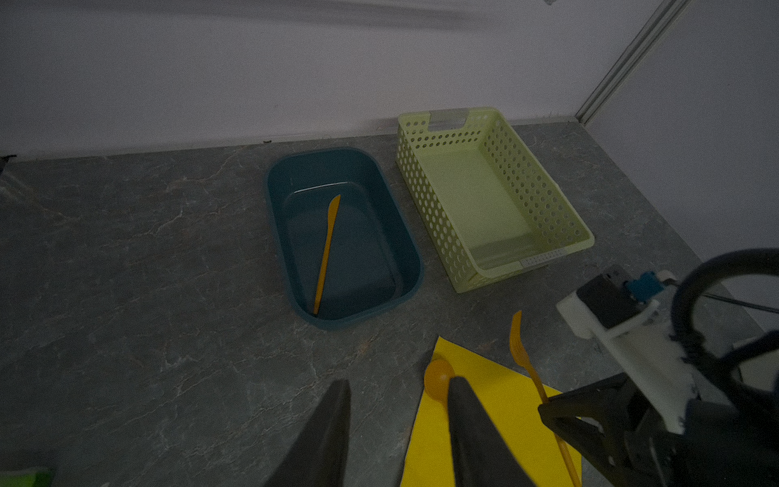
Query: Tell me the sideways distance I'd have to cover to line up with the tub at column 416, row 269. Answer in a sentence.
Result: The lateral offset of the tub at column 416, row 269 from the gripper fingertips is 32 mm right.
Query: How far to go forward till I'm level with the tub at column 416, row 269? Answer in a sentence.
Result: For the fingertips to be even with the tub at column 416, row 269, the arm must advance 235 mm.
